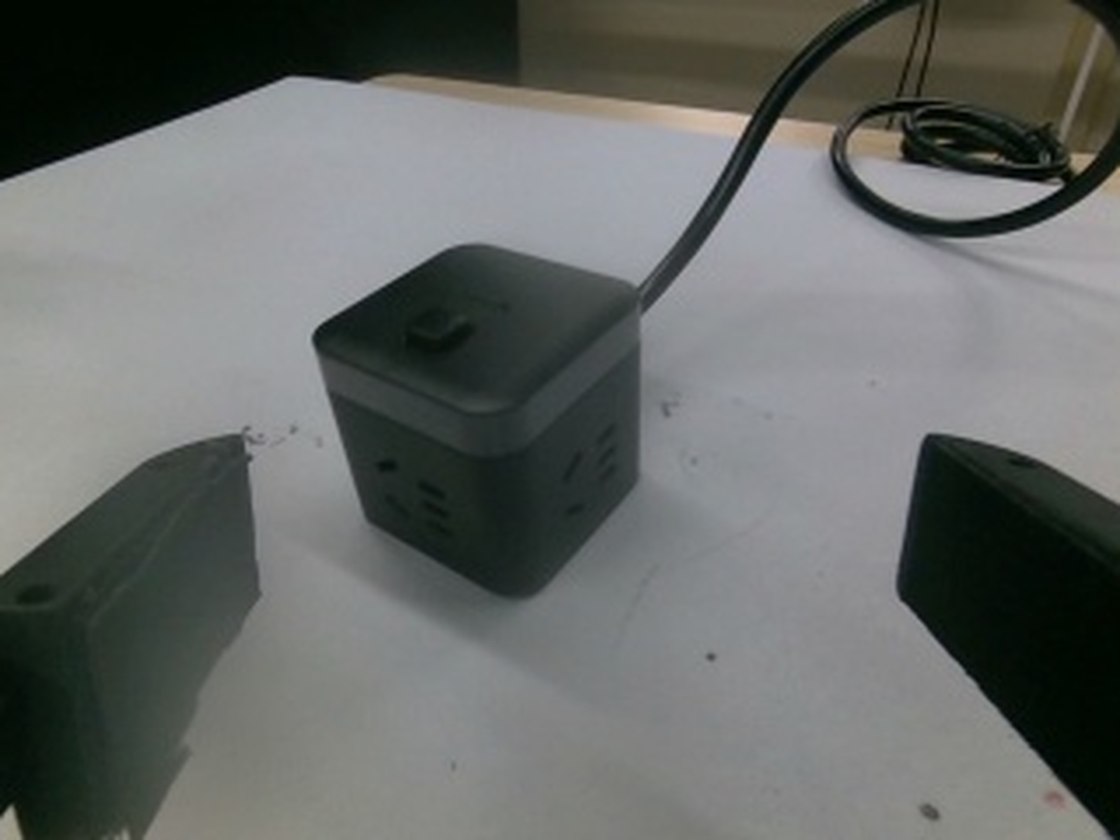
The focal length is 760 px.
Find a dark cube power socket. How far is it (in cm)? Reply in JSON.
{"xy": [481, 355], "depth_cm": 15.7}
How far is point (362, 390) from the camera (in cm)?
16.6
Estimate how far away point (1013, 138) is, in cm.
37.1
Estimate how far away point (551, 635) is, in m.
0.171
